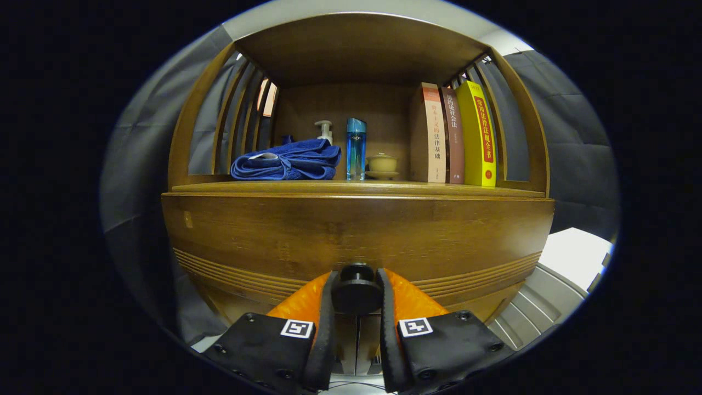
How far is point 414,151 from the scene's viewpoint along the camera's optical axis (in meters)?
0.440

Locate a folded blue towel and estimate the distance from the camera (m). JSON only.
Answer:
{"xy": [285, 160], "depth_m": 0.245}

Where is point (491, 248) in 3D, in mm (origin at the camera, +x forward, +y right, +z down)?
(149, 147, 54)

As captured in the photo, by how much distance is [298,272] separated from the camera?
150 mm

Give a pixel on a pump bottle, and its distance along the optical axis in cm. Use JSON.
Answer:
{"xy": [324, 131], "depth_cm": 46.3}

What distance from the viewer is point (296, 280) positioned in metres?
0.151

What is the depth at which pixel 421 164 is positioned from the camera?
15.18 inches

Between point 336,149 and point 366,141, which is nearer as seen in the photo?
point 336,149

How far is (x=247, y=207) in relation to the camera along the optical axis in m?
0.140

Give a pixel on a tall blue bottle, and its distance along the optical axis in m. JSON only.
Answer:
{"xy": [355, 148], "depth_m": 0.449}

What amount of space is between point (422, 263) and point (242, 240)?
172 millimetres

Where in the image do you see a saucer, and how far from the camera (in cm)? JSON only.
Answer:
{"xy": [383, 174], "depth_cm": 43.3}

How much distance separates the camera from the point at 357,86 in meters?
0.464

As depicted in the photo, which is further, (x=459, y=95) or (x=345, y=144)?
(x=345, y=144)

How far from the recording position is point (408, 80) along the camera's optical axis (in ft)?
1.385

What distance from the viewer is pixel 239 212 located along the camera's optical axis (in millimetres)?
140

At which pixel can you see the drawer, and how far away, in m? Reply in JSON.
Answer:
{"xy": [356, 236], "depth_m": 0.144}

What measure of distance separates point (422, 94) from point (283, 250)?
0.442 m

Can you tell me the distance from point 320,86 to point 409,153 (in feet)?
1.288

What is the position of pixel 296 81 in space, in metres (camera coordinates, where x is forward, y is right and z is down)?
(0.428, -0.194, -0.463)

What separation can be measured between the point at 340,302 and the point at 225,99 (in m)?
0.435

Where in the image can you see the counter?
[219, 187]

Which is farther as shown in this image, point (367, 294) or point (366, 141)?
point (366, 141)
